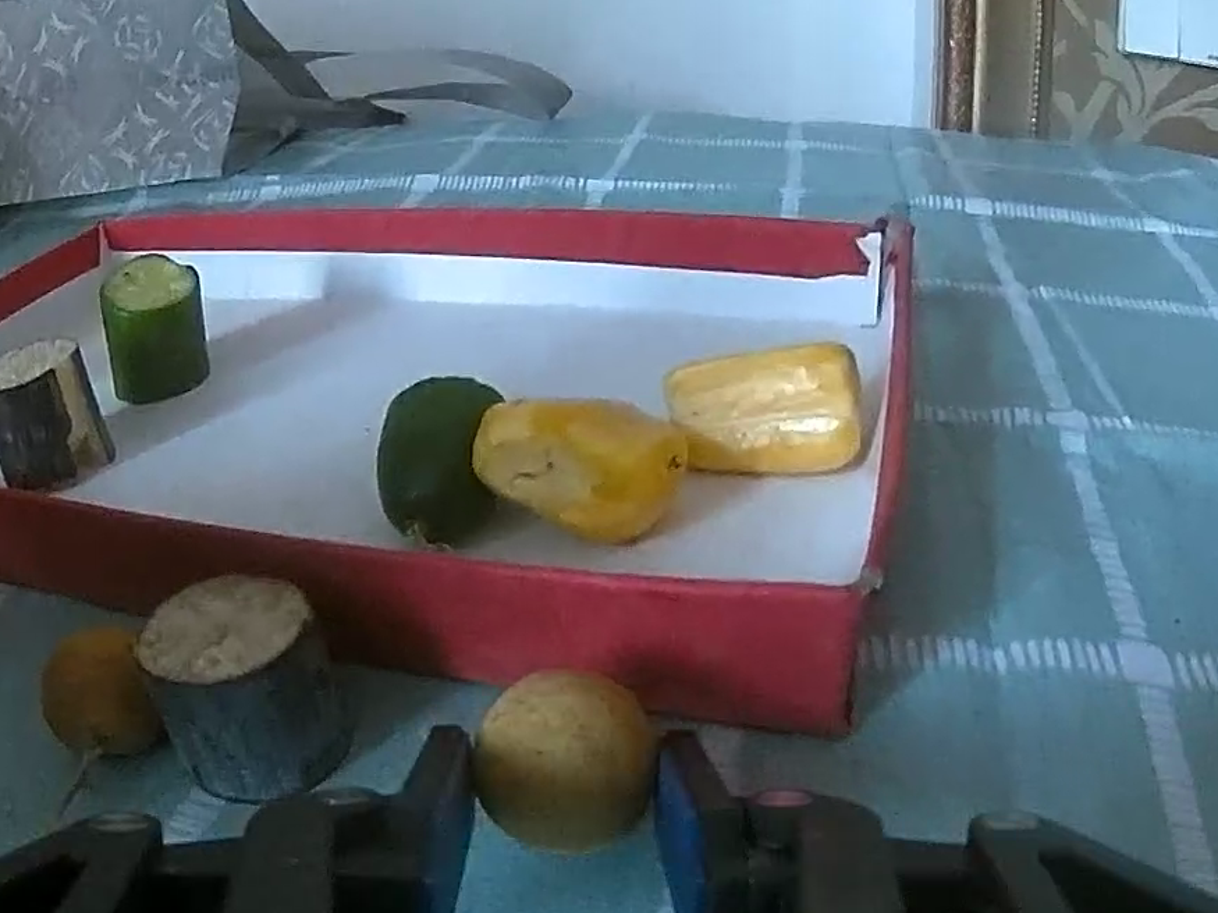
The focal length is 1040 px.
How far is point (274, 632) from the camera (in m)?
0.175
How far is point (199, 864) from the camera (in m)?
0.087
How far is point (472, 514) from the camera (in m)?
0.238
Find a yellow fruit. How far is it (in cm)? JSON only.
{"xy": [596, 466], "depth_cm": 22.3}
